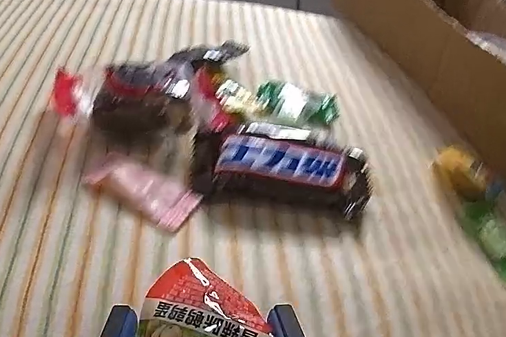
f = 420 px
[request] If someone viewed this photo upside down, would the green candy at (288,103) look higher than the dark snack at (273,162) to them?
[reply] no
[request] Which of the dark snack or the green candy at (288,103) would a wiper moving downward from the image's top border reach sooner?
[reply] the green candy
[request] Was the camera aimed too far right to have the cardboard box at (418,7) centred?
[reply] no
